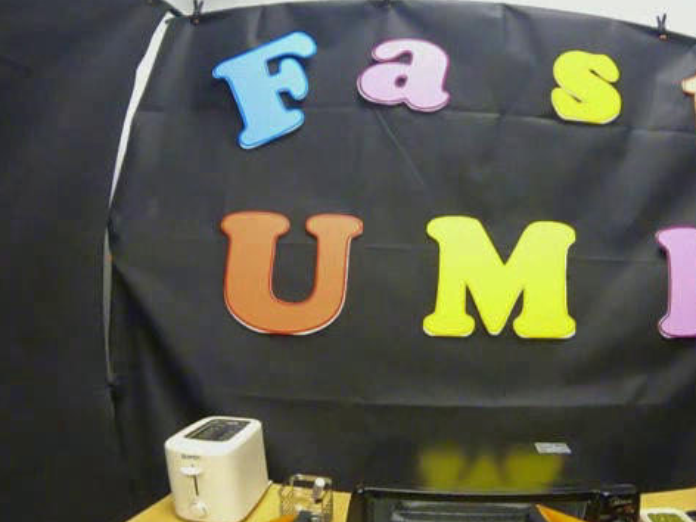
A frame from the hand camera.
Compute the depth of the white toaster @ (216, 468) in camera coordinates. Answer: 602 mm
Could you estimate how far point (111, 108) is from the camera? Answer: 946 mm
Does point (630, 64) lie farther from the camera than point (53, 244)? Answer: yes
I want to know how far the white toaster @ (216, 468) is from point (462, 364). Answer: 525 mm
